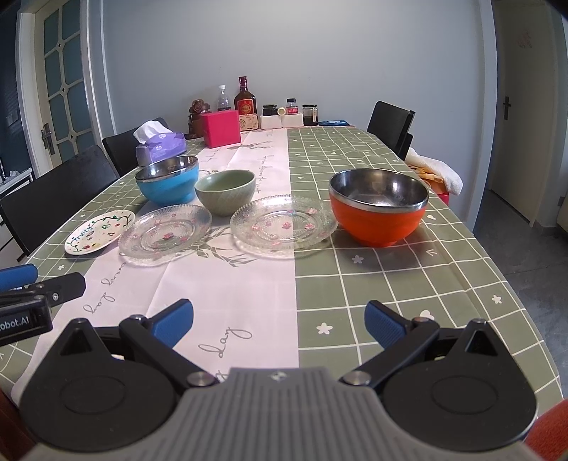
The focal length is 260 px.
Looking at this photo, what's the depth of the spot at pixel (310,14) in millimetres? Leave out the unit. 890
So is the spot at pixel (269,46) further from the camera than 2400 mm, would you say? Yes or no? no
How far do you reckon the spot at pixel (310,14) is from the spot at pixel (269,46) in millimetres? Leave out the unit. 260
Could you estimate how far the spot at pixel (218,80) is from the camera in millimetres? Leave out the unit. 1082
